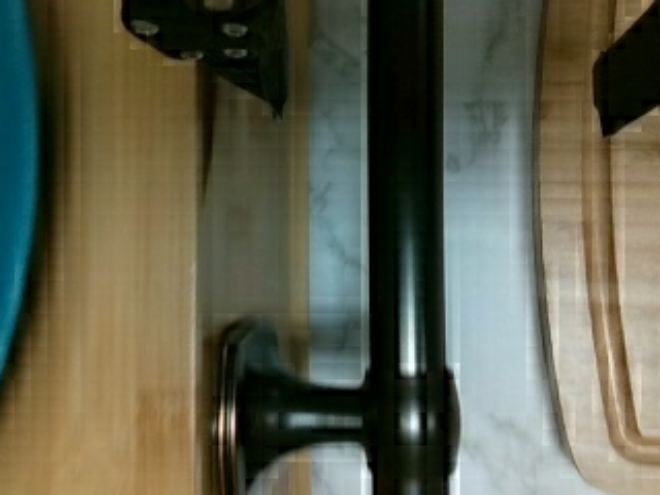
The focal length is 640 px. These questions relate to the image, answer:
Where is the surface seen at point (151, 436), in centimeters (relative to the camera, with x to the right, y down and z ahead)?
(-4.1, 4.3, 14.5)

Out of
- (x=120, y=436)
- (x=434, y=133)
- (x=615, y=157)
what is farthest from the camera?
(x=615, y=157)

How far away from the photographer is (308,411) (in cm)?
17.9

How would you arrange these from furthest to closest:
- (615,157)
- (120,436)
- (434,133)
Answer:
(615,157) > (434,133) > (120,436)

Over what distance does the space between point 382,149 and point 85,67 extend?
0.081 metres

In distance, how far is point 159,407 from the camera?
0.145 metres

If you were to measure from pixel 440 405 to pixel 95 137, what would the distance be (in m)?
0.113

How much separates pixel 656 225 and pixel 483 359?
0.268 ft

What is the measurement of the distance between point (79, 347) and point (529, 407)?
18.1cm

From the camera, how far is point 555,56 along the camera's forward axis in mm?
241

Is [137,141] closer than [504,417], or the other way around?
[137,141]

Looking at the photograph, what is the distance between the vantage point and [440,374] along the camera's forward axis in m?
0.178

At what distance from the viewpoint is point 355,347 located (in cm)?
27.1

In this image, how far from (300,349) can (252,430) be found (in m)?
0.088

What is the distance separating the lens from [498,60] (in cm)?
26.1

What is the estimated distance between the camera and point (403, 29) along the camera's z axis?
0.180m

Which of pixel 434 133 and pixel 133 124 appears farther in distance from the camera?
pixel 434 133

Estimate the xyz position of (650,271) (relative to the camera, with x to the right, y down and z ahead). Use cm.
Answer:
(11.6, 0.9, 23.5)

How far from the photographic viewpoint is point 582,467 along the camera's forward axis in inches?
9.39

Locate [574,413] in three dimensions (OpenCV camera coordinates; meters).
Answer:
(0.090, 0.061, 0.239)

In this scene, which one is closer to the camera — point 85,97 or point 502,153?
point 85,97

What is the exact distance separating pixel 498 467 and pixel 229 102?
0.180 m

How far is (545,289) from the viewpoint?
0.243m
